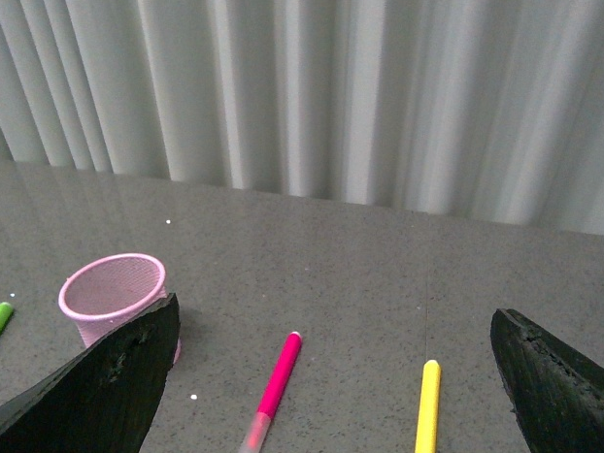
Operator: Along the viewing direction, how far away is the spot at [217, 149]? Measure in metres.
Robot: about 0.741 m
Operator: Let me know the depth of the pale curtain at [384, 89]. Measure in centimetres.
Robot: about 58.1 cm
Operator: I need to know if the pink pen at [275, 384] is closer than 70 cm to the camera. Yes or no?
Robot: yes
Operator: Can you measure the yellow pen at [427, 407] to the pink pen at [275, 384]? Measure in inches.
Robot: about 5.3 in
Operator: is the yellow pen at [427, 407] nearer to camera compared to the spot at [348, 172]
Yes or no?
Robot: yes
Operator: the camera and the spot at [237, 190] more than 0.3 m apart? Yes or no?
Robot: yes
